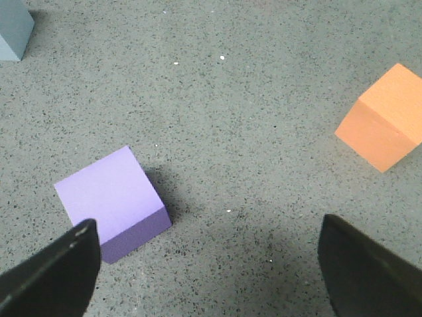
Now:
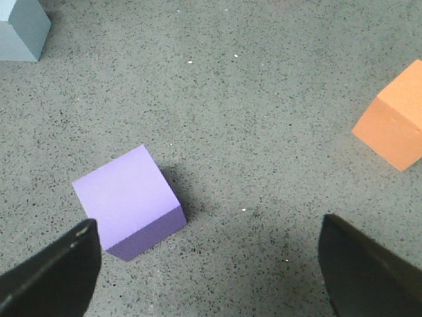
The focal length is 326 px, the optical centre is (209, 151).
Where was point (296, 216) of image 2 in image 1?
[280, 217]
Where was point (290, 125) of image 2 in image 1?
[274, 127]
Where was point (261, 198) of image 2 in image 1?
[245, 199]
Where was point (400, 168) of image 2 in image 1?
[381, 169]
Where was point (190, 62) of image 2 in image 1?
[175, 63]
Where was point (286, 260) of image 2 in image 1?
[270, 260]
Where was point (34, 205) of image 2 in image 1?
[15, 207]
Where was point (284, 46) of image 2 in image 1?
[269, 48]
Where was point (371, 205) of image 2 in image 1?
[353, 205]
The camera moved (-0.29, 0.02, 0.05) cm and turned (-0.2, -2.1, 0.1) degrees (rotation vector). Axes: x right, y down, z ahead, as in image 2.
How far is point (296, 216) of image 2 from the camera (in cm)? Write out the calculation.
Same point in image 1: (280, 217)
Lens distortion: small
Corrected for the turn = (280, 217) rotated by (0.2, 2.1, -0.1) degrees = (293, 216)
Parallax in x = 293 - 296 = -3 px, too small to triangulate
Estimated depth ≈ 29.4 cm
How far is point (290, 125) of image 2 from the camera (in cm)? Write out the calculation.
Same point in image 1: (274, 127)
Lens distortion: small
Corrected for the turn = (274, 127) rotated by (0.2, 2.1, -0.1) degrees = (286, 126)
Parallax in x = 286 - 290 = -4 px, too small to triangulate
Estimated depth ≈ 33.4 cm
